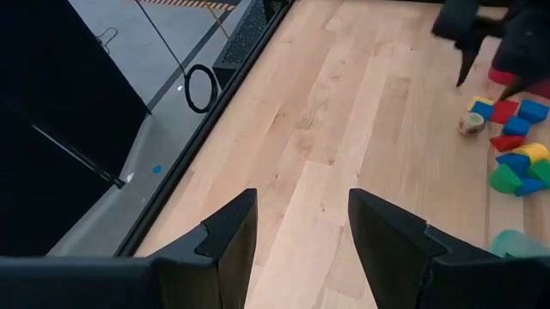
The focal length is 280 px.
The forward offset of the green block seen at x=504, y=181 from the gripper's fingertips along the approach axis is 27.7 centimeters.
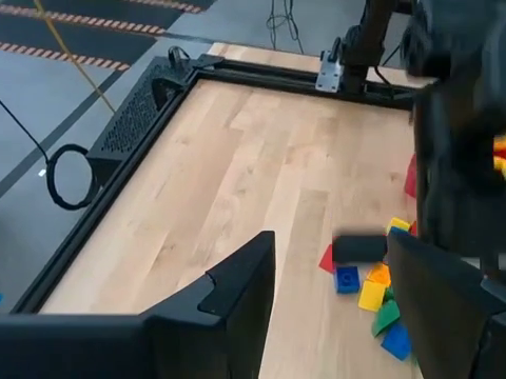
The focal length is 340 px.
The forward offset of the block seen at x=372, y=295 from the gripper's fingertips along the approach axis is 29.8 centimeters.
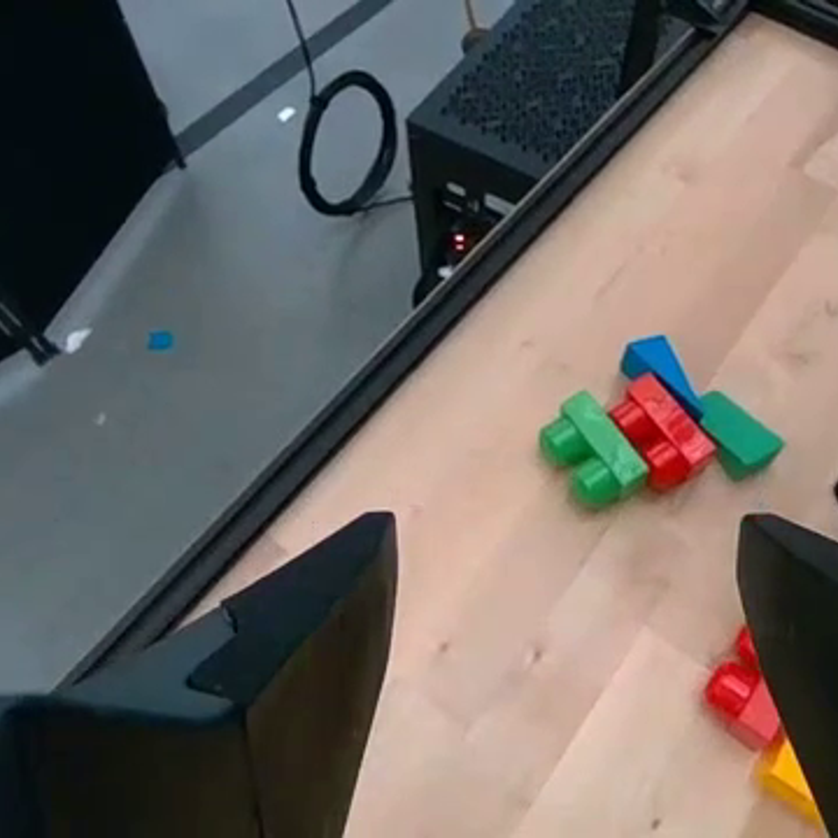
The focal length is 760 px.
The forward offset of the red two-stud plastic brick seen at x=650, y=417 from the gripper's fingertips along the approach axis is 32.3 centimeters.
